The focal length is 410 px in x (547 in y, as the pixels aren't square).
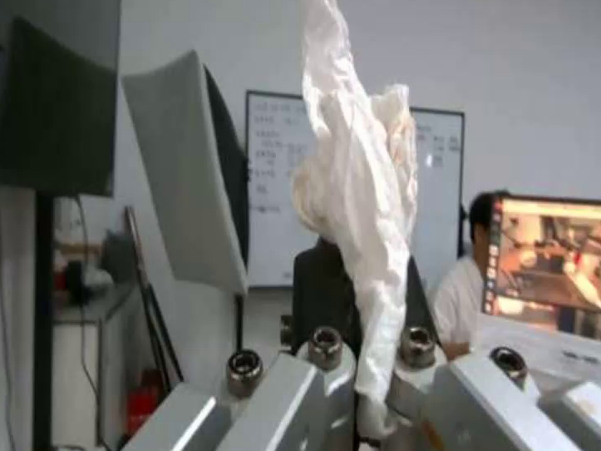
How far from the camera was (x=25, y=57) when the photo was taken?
80.3 cm

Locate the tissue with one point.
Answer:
(359,192)

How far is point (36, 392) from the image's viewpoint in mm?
1225

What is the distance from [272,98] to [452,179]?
5.049ft

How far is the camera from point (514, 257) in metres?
1.230

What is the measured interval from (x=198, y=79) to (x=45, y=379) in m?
0.854

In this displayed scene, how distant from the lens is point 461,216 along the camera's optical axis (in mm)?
3236

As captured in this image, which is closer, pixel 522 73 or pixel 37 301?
pixel 37 301

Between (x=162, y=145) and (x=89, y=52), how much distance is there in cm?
49.0

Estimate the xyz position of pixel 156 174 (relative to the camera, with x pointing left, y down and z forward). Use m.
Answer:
(0.609, -0.162, 1.740)

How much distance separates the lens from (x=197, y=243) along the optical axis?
68.51 inches

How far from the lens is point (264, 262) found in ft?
9.185

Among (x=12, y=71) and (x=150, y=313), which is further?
(x=150, y=313)

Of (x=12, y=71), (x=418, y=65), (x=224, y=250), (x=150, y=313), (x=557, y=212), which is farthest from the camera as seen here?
(x=418, y=65)

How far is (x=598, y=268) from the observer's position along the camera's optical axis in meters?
1.109

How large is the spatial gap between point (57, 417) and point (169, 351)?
1.224 metres

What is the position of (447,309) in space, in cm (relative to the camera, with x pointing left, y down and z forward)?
(-69.1, 29.8, 187.0)

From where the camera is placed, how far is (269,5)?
287.4 cm
